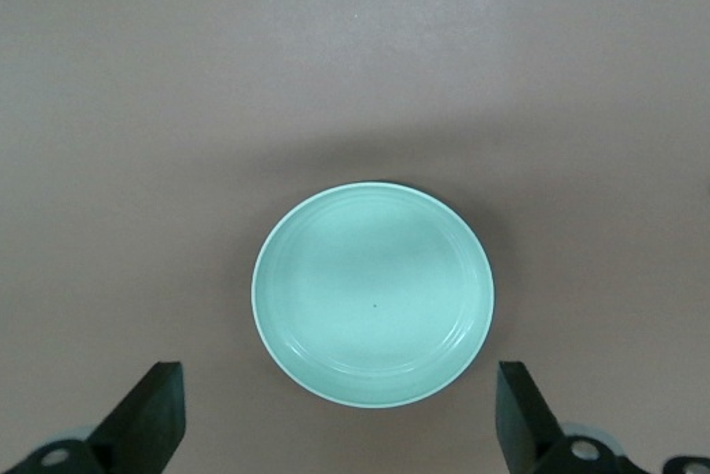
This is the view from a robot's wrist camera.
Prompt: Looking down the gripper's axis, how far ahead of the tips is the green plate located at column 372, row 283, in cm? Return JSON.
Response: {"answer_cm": 28.4}

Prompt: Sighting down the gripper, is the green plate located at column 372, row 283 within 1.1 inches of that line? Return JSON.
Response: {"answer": false}

